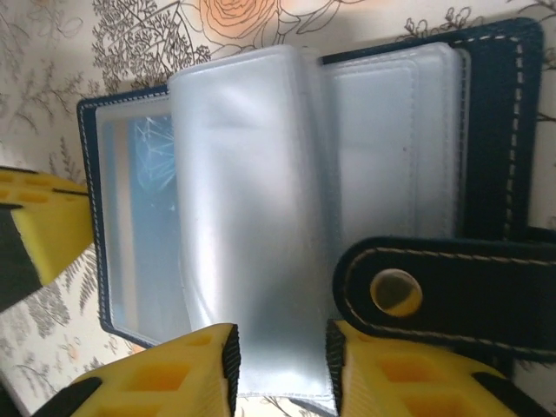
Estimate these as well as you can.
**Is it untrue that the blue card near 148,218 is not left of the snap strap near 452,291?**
Yes

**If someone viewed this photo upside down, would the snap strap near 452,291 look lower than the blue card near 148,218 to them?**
No

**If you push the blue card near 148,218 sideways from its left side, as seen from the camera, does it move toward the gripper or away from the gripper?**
Toward the gripper

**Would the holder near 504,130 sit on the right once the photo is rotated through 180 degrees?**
No

